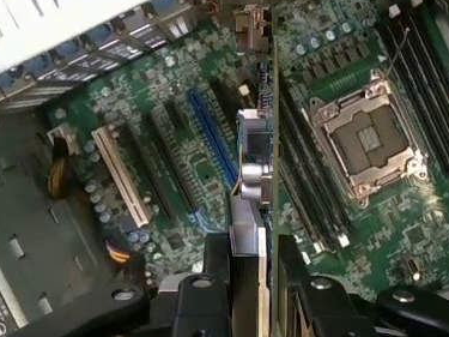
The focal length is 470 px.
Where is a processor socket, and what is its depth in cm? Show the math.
Location: (362, 128)
Endpoints: (347, 95), (387, 183)
Span in the image = sqrt((387 - 347)^2 + (183 - 95)^2) = 97 px
Actual span ≈ 8.0 cm
Distance from the camera = focal length * actual span / span in the image = 470 * 8.0 / 97 = 38.8 cm
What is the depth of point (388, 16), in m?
0.384
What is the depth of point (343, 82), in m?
0.389
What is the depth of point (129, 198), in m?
0.377
